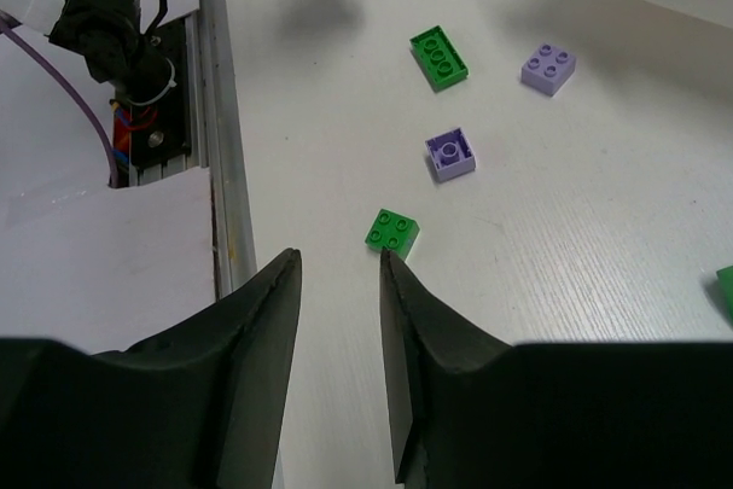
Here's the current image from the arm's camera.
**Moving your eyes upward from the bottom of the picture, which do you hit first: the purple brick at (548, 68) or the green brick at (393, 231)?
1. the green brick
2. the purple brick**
1

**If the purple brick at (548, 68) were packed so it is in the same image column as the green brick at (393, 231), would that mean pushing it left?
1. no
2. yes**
2

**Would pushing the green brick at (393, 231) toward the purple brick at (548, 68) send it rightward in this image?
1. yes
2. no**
1

